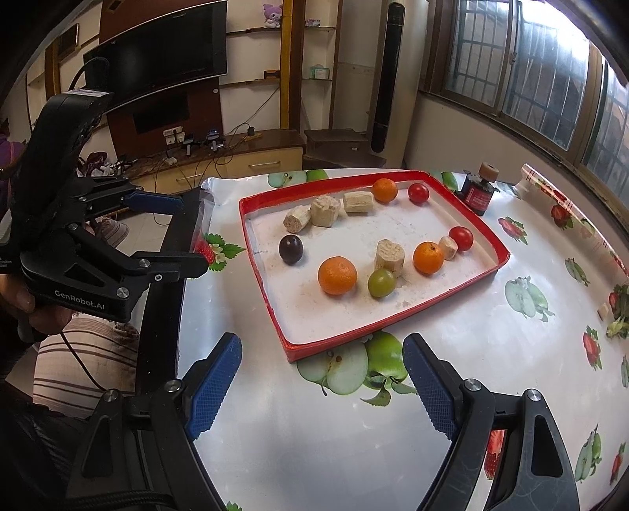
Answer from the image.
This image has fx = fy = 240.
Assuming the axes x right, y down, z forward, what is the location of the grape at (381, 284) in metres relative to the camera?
(0.055, 0.012, 0.214)
